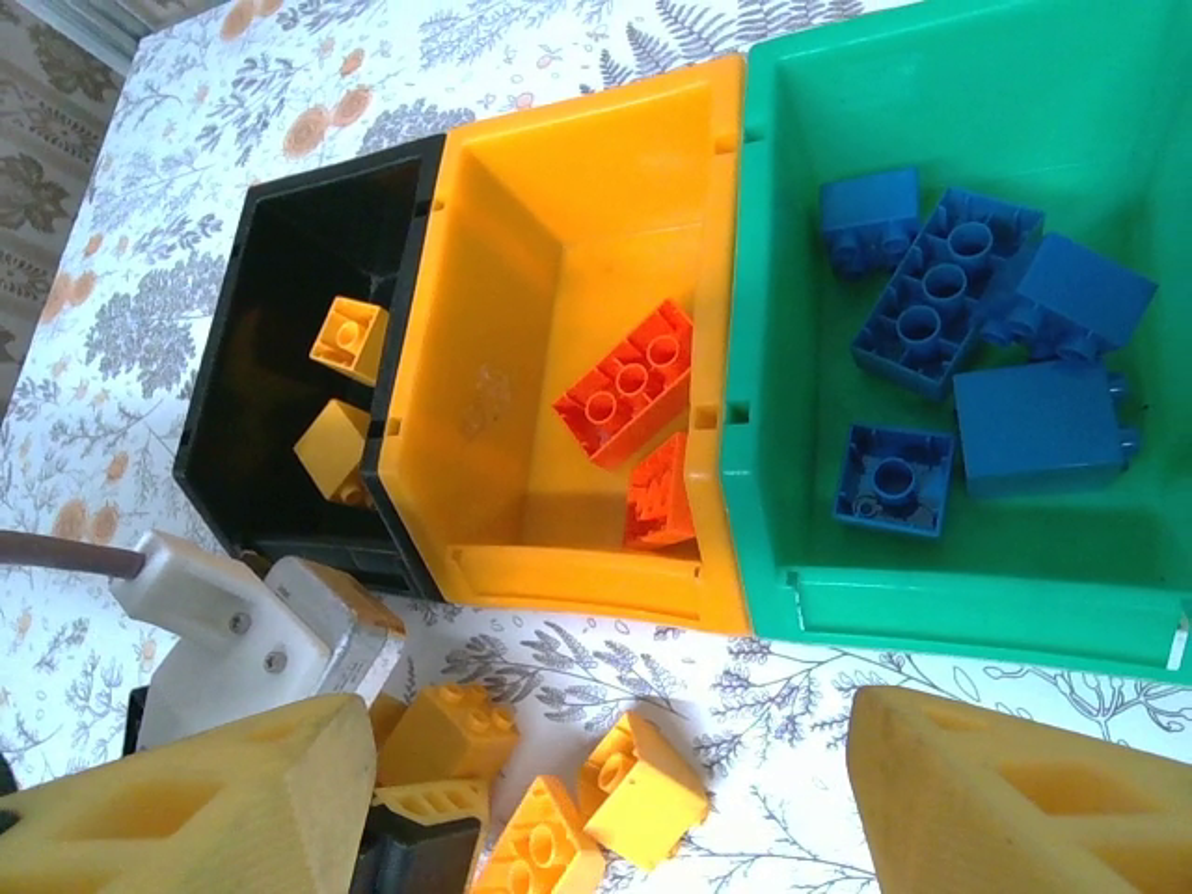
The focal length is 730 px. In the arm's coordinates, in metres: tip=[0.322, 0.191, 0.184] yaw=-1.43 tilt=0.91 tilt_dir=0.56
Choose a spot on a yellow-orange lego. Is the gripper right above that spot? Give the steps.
Yellow-orange lego: pixel (643, 796)
Going straight down, the gripper lands at: (851, 717)
Offset right in the image ≈ -0.064 m
Offset up in the image ≈ -0.023 m
Image right, in the arm's axes = (cos(yaw), sin(yaw)) = (cos(-1.43), sin(-1.43)) = (0.140, -0.990)
Image up, in the arm's axes = (-sin(yaw), cos(yaw)) = (0.990, 0.140)
Move = offset right × image right + offset up × image up = -0.064 × (0.140, -0.990) + (-0.023) × (0.990, 0.140) = (-0.032, 0.060) m
Goal = tip + move = (0.322, 0.191) + (-0.032, 0.060) = (0.290, 0.251) m
Distance to move = √((-0.032)² + 0.060²) = 0.068 m
Lined up (within 0.02 m)? 0.068 ≥ 0.02, so no
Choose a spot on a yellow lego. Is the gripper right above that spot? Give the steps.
Yellow lego: pixel (349, 343)
Going straight down, the gripper lands at: (851, 717)
Offset right in the image ≈ -0.195 m
Offset up in the image ≈ 0.166 m
Image right, in the arm's axes = (cos(yaw), sin(yaw)) = (cos(-1.43), sin(-1.43)) = (0.140, -0.990)
Image up, in the arm's axes = (-sin(yaw), cos(yaw)) = (0.990, 0.140)
Move = offset right × image right + offset up × image up = -0.195 × (0.140, -0.990) + 0.166 × (0.990, 0.140) = (0.137, 0.216) m
Goal = tip + move = (0.322, 0.191) + (0.137, 0.216) = (0.459, 0.407) m
Distance to move = √(0.137² + 0.216²) = 0.256 m
Lined up (within 0.02 m)? 0.256 ≥ 0.02, so no
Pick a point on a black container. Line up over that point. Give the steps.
Black container: pixel (332, 231)
Going straight down, the gripper lands at: (851, 717)
Offset right in the image ≈ -0.204 m
Offset up in the image ≈ 0.225 m
Image right, in the arm's axes = (cos(yaw), sin(yaw)) = (cos(-1.43), sin(-1.43)) = (0.140, -0.990)
Image up, in the arm's axes = (-sin(yaw), cos(yaw)) = (0.990, 0.140)
Move = offset right × image right + offset up × image up = -0.204 × (0.140, -0.990) + 0.225 × (0.990, 0.140) = (0.194, 0.233) m
Goal = tip + move = (0.322, 0.191) + (0.194, 0.233) = (0.516, 0.424) m
Distance to move = √(0.194² + 0.233²) = 0.303 m
Lined up before the move (within 0.02 m)? 0.303 ≥ 0.02, so no
